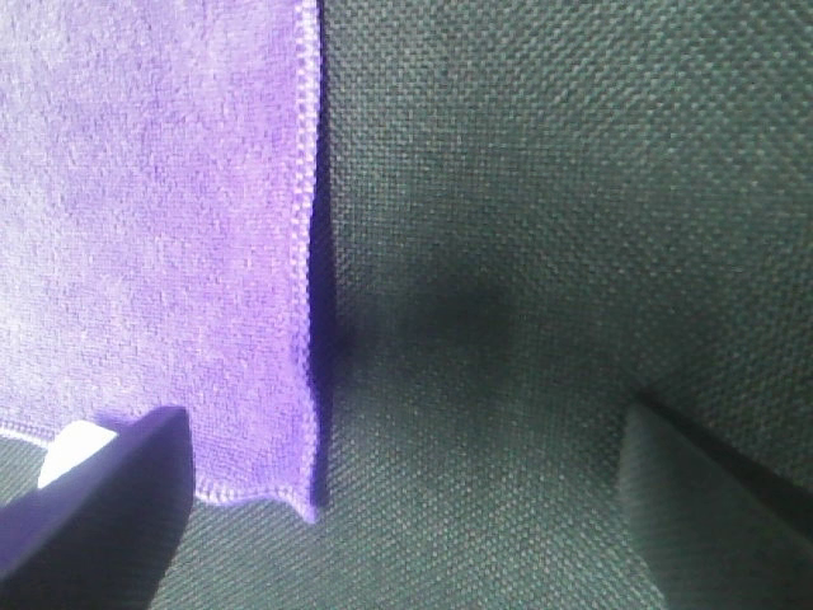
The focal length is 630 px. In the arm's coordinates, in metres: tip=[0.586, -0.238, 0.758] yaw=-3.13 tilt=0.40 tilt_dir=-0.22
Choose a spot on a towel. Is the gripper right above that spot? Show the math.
Towel: pixel (159, 117)
Going straight down, the gripper lands at: (430, 417)
Error right in the picture ~ -0.062 m
Error up in the picture ~ 0.059 m
Picture right, in the arm's axes = (cos(yaw), sin(yaw)) = (cos(-3.13), sin(-3.13)) = (-1.000, -0.012)
Picture up, in the arm's axes = (-sin(yaw), cos(yaw)) = (0.012, -1.000)
Move = error right * picture right + error up * picture up = -0.062 * (-1.000, -0.012) + 0.059 * (0.012, -1.000) = (0.063, -0.058) m
New position = tip + move = (0.586, -0.238) + (0.063, -0.058) = (0.649, -0.296) m
Length of the move = sqrt(0.063**2 + (-0.058)**2) = 0.086 m
Lined up (within 0.02 m)? 0.086 >= 0.02, so no
